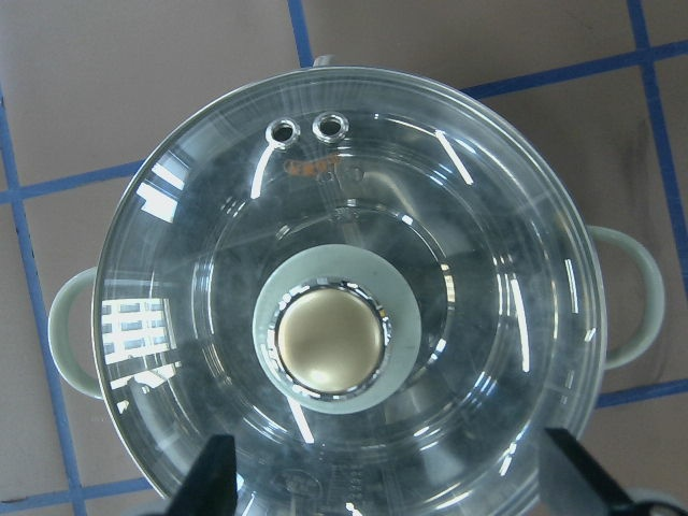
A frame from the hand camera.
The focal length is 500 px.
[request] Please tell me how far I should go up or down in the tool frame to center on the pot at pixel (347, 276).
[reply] Up 4.8 centimeters.
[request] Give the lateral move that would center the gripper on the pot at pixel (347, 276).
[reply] Left 1.2 centimeters.
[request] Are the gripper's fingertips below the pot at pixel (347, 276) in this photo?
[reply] Yep.
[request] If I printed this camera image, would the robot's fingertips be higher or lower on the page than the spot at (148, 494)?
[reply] Higher.
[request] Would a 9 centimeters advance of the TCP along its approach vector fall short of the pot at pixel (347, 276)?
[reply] Nope.
